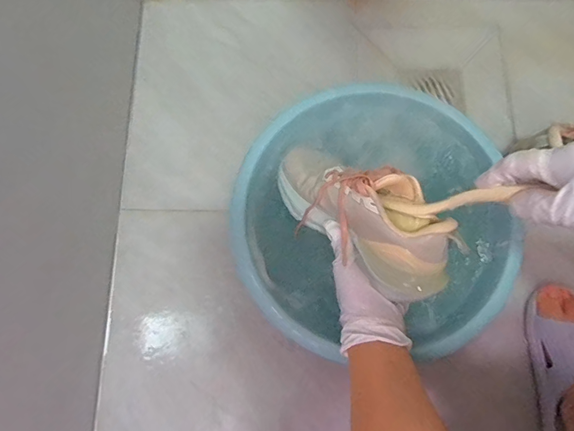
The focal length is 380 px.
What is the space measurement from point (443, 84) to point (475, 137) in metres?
0.21

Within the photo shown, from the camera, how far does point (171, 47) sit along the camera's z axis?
62.7 centimetres

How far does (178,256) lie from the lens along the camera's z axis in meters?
0.56

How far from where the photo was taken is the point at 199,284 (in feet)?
1.84

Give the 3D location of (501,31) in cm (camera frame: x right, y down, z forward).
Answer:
(35.5, -30.5, 64.8)

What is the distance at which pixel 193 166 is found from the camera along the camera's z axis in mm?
598

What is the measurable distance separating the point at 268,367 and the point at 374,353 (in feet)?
0.73

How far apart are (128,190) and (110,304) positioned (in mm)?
175

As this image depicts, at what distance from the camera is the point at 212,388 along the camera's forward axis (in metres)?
0.54

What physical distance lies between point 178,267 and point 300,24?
1.442 feet

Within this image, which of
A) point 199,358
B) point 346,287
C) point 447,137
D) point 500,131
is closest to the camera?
point 346,287

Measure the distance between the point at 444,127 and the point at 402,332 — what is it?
0.26 meters

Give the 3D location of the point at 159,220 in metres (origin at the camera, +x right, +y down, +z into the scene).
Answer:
(-0.195, 0.007, 0.578)

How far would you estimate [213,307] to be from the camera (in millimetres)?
556

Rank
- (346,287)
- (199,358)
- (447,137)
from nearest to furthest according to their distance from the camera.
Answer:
(346,287), (447,137), (199,358)

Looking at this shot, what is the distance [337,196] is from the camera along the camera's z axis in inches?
17.10

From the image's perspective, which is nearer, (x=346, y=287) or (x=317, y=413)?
(x=346, y=287)

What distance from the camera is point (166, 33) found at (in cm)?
63.0

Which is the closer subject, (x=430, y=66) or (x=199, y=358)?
(x=199, y=358)

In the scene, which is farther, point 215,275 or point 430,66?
point 430,66

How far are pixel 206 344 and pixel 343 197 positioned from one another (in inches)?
11.63

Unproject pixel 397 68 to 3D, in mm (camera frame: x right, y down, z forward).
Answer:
(184, -245, 646)

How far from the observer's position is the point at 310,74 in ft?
2.08
